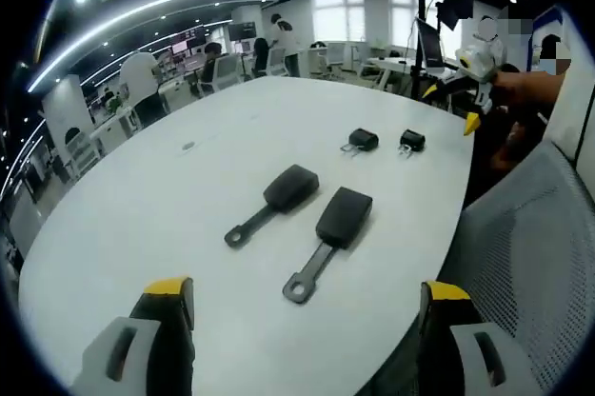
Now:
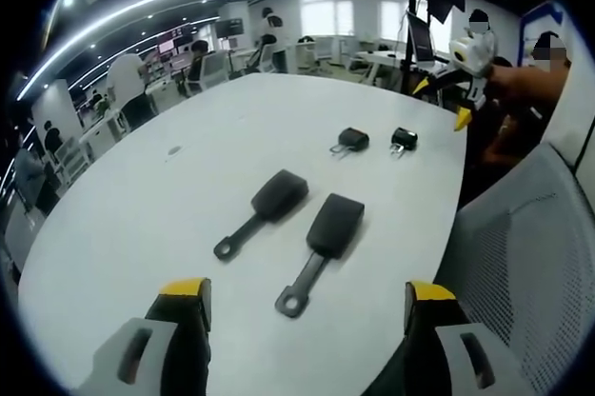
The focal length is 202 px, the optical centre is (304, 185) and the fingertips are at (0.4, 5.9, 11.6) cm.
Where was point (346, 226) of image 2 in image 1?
[355, 218]
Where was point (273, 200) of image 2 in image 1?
[285, 192]
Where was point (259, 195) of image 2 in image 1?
[271, 188]
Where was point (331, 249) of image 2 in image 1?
[339, 240]
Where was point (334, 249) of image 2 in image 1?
[342, 240]
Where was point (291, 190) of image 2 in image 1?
[302, 184]
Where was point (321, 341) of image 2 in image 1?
[327, 328]
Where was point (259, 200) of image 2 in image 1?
[271, 192]
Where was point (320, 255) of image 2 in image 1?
[328, 245]
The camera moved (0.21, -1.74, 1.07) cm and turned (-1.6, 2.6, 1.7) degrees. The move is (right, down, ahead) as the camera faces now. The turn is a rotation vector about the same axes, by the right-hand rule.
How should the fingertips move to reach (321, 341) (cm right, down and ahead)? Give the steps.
In image 1: (327, 328)
Lens distortion: too large to triangulate
Estimated depth: about 15.4 cm
Right of the camera: about 1.6 cm
Down from the camera: about 15.2 cm
Offset = (right, down, depth) - fingertips = (1.6, 15.2, 15.4) - (0.4, 5.9, 11.6) = (1.2, 9.3, 3.8) cm
Between the fingers? no
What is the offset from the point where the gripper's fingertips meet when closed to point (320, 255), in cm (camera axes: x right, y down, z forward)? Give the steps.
In image 1: (328, 245)
Lens distortion: too large to triangulate
Estimated depth: about 22.0 cm
Right of the camera: about 1.8 cm
Down from the camera: about 8.0 cm
Offset = (right, down, depth) - fingertips = (1.8, 8.0, 22.0) - (0.4, 5.9, 11.6) = (1.4, 2.1, 10.4) cm
Between the fingers? no
